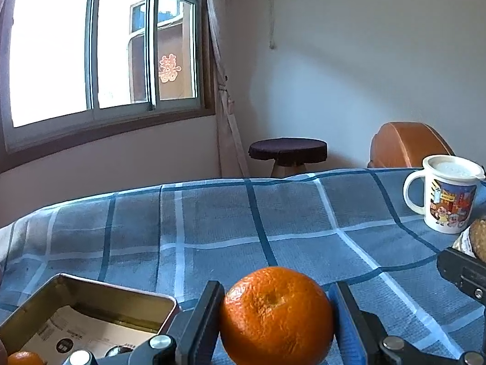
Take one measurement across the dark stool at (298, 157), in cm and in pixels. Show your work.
Real size ≈ 57.6 cm
Endpoints: (251, 157), (326, 157)
Apparent size = 326 - 251 = 75 px
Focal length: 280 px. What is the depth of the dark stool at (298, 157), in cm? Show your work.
Distance from the camera = focal length * real size / apparent size = 280 * 57.6 / 75 = 215.0 cm
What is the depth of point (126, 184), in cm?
142.8
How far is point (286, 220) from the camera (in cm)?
38.6
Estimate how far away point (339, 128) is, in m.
2.393
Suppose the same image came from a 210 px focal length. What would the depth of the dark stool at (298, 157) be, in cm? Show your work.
Distance from the camera = focal length * real size / apparent size = 210 * 57.6 / 75 = 161.3 cm
